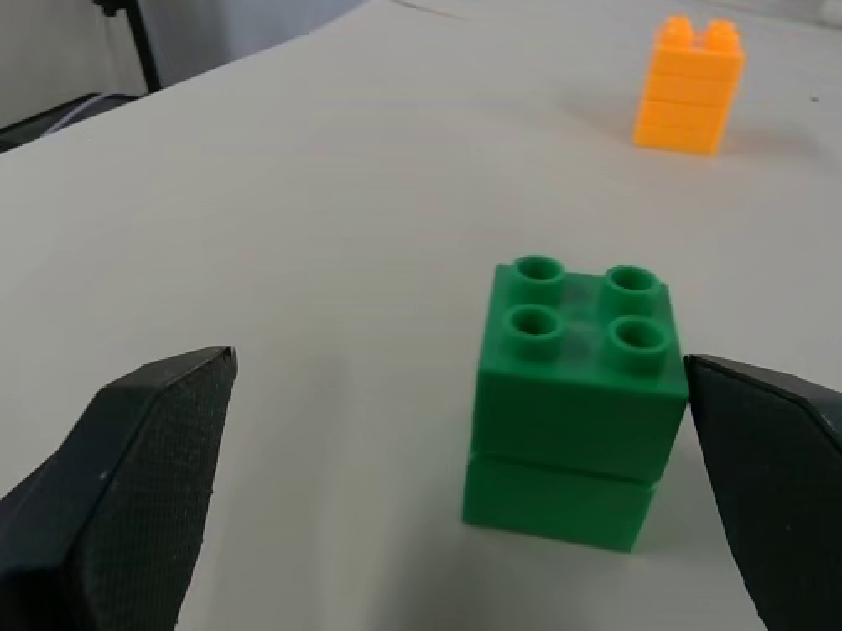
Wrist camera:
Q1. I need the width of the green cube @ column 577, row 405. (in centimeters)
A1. 3.0 cm

